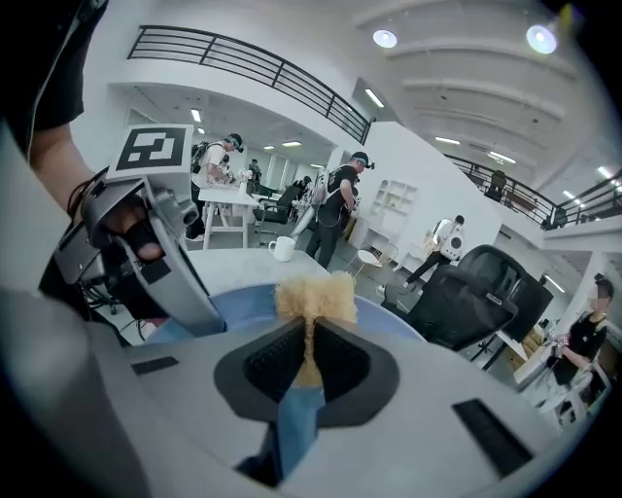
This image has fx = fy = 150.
How far into the scene is the point at (358,237), counting from the camera (metres)?
=> Around 3.55 m.
Along the viewing direction, how far away is the point at (404,255) (metres)?
=> Depth: 3.02 m.
What's the camera's distance to the point at (314,340) (metres)?
=> About 0.10 m.
Compute the depth of the point at (380,227) in camera coordinates. Answer in metres.
=> Its depth is about 3.23 m.
Which is more close to camera, the point at (385,207) or the point at (435,191)?
=> It looks like the point at (435,191) is nearer.
Work out how far the point at (187,201) is from the camera's viewpoint. Answer in metres.
=> Depth: 0.12 m.
